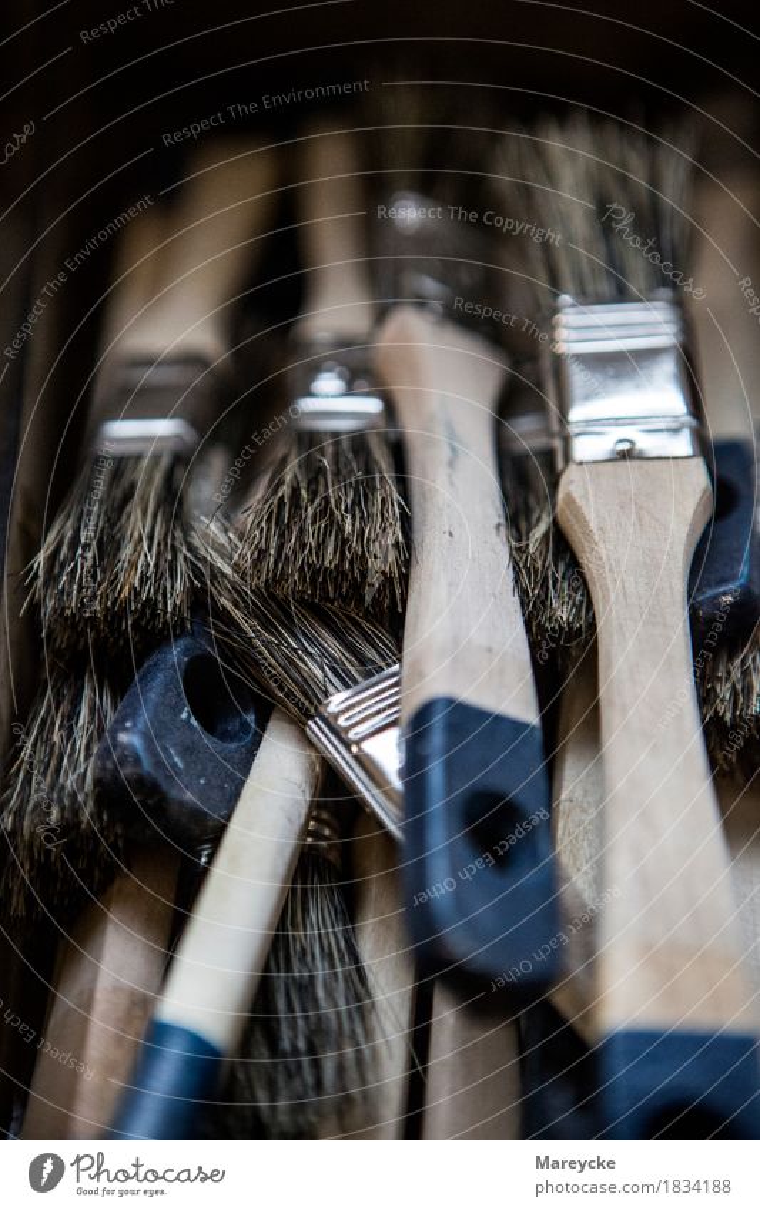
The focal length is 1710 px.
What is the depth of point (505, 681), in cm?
30.4
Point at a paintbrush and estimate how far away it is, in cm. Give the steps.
Position in the image: (642, 626)
Opposite edges: (599, 127), (678, 1110)
Size in pixels = sqrt((678 - 599)^2 + (1110 - 127)^2) = 986 px
Physical size ≈ 17.8 cm
Depth = focal length * physical size / size in pixels = 1710 * 17.8 / 986 = 30.9 cm
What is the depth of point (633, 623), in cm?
30.7
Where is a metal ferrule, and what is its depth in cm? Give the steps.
Position in the image: (365, 743)
Opposite edges: (355, 686), (392, 835)
Size in pixels = sqrt((392 - 355)^2 + (835 - 686)^2) = 154 px
Physical size ≈ 2.8 cm
Depth = focal length * physical size / size in pixels = 1710 * 2.8 / 154 = 31.1 cm
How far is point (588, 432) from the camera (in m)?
0.323
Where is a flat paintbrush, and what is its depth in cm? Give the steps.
Position in the image: (459, 619)
Opposite edges: (425, 203), (488, 972)
Size in pixels = sqrt((488 - 425)^2 + (972 - 203)^2) = 772 px
Physical size ≈ 13.9 cm
Depth = focal length * physical size / size in pixels = 1710 * 13.9 / 772 = 30.8 cm
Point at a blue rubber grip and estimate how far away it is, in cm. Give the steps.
Position in the image: (481, 847)
Opposite edges: (458, 701), (498, 986)
Size in pixels = sqrt((498 - 458)^2 + (986 - 701)^2) = 288 px
Physical size ≈ 5.0 cm
Depth = focal length * physical size / size in pixels = 1710 * 5.0 / 288 = 29.7 cm
